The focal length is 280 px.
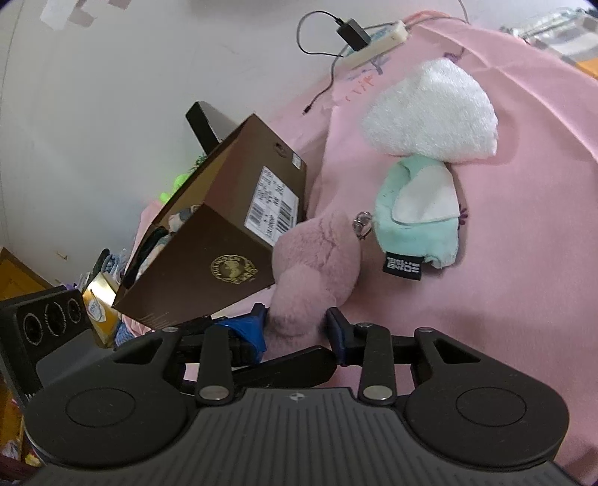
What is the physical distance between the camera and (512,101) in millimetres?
166

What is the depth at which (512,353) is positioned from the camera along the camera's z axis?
98mm

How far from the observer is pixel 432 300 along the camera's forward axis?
15.0 cm

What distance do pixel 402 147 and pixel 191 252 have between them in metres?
0.206

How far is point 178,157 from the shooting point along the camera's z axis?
0.845 meters

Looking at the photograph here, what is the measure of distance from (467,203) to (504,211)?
1.15 inches

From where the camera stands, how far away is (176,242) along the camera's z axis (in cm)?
23.4

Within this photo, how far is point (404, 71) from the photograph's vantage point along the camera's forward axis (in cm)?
34.2

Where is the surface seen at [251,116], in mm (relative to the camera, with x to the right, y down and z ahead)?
(-60, -165, 330)

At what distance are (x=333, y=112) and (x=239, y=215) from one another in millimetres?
289

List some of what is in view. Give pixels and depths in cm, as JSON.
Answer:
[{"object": "box", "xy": [209, 254], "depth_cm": 24.5}]

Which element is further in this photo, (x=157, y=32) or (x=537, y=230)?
(x=157, y=32)

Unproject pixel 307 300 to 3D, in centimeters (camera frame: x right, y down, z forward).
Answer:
(0.5, 2.6, 13.2)

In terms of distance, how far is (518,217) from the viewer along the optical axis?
0.130m

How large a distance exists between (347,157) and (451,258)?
0.196 m

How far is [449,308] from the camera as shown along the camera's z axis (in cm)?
13.9

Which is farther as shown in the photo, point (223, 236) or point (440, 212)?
point (223, 236)

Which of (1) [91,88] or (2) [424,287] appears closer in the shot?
(2) [424,287]
